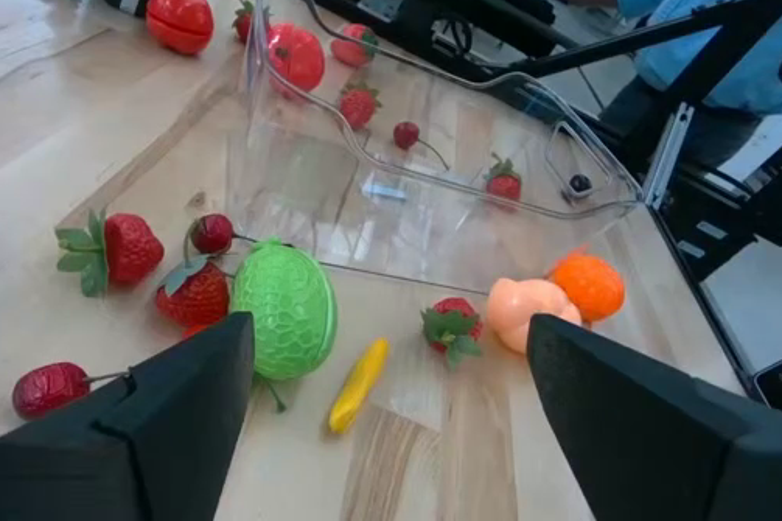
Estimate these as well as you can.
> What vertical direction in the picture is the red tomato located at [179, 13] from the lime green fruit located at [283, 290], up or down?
Up.
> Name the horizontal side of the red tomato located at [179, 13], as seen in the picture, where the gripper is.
Right.
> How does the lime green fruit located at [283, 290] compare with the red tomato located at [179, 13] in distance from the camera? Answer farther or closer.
Closer.
